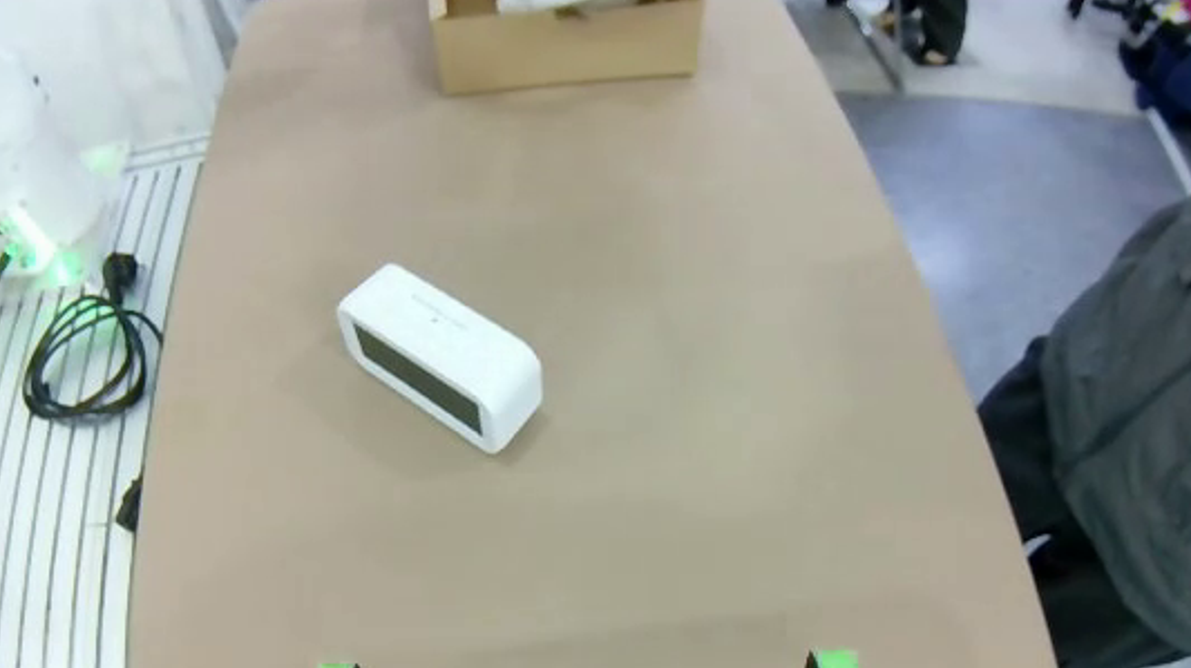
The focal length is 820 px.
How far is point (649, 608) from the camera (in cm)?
48.2
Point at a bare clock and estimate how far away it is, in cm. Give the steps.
Pixel: (441, 358)
Endpoints: (351, 293), (530, 415)
Span in pixels = √((530 - 351)² + (415 - 293)²) = 217 px
Physical span ≈ 14.0 cm
Distance from the camera = focal length × physical span / span in pixels = 820 × 14.0 / 217 = 52.9 cm
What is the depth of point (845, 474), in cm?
52.3
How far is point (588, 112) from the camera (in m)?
0.693
